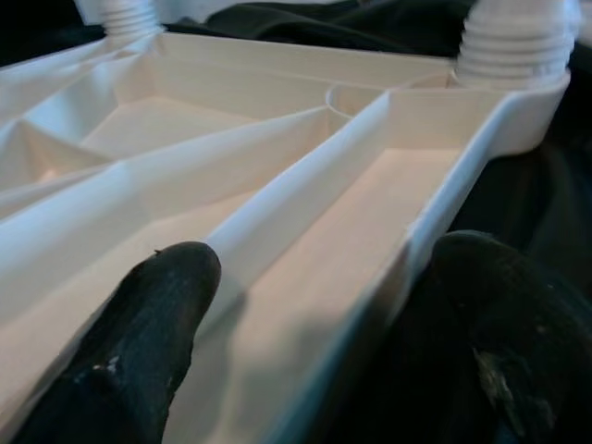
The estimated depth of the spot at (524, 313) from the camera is 6.6 centimeters.
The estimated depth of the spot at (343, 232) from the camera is 16.0 centimeters.
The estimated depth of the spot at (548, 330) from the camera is 6.2 centimeters.
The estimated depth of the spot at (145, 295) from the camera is 6.9 centimeters.
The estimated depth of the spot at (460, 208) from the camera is 16.5 centimeters.
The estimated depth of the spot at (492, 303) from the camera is 7.4 centimeters.
